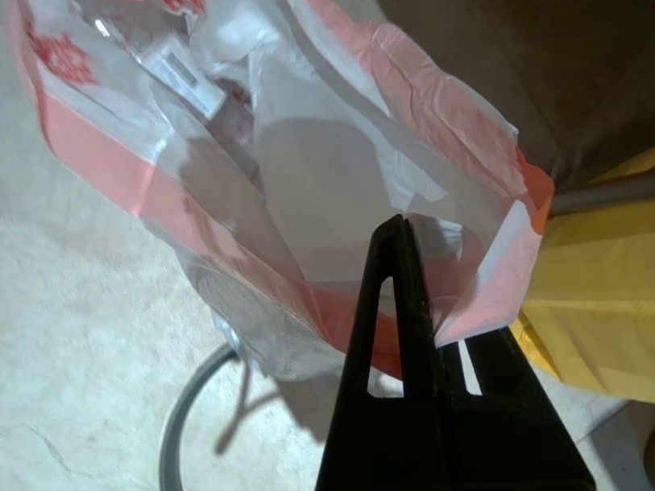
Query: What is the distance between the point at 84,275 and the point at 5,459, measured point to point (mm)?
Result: ~166mm
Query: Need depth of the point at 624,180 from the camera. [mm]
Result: ~322mm
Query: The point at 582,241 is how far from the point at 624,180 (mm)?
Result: ~48mm
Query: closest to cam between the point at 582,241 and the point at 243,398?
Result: The point at 582,241
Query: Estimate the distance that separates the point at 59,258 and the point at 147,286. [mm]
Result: ~74mm
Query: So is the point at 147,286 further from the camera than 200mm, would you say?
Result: Yes
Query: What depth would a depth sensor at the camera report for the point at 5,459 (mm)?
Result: ~455mm
